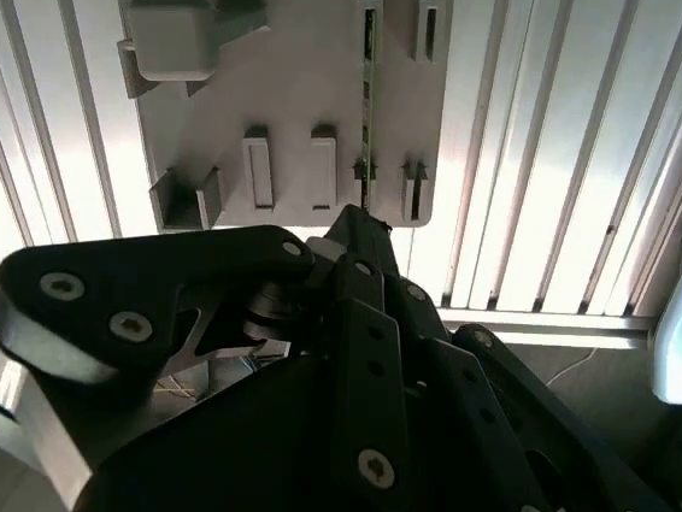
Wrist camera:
Let me check the distance from the plate seen at (294, 83) to the point at (221, 117). A rough figure will do. Spell it out. Two inches
Distance of the plate seen at (294, 83) from the lens? A rough figure will do. Spell it out. Thirteen inches
Determine the distance from the point at (174, 139) to the point at (228, 262). A rough figure will do. Spell it out. Eleven inches
How do the point at (294, 205) and the point at (499, 53) compare, which is closer to the camera? The point at (499, 53)
From the camera's point of view, is the point at (221, 117) more than 20 inches away? (Y/N) N
Between the point at (228, 262) and the point at (287, 157), which is at greater depth? The point at (287, 157)
